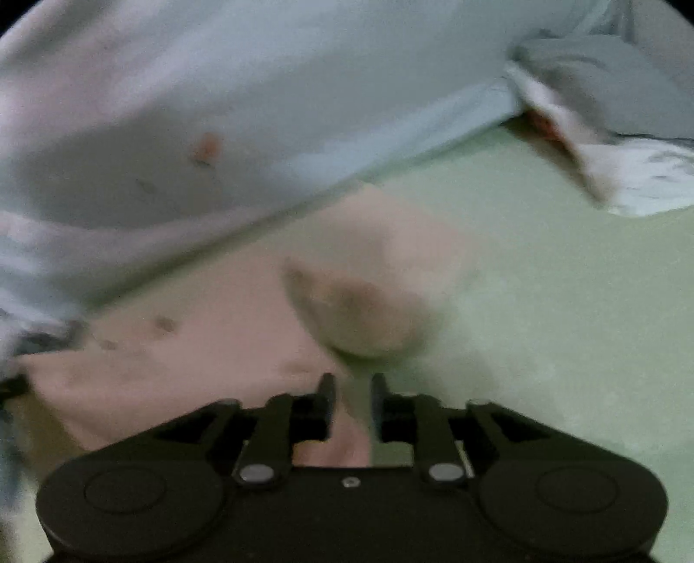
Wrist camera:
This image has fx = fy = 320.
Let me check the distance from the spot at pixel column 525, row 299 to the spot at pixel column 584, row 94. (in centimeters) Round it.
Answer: 27 cm or so.
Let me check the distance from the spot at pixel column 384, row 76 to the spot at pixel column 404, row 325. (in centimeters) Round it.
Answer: 33 cm or so.
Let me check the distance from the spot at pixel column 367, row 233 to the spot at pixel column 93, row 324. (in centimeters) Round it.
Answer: 61 cm or so.
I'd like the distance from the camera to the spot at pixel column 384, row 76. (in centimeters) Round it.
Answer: Approximately 35 cm.
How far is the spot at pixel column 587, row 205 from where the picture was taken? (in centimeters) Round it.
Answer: About 30 cm from the camera.
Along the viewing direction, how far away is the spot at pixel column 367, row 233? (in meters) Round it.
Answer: Roughly 0.39 m.
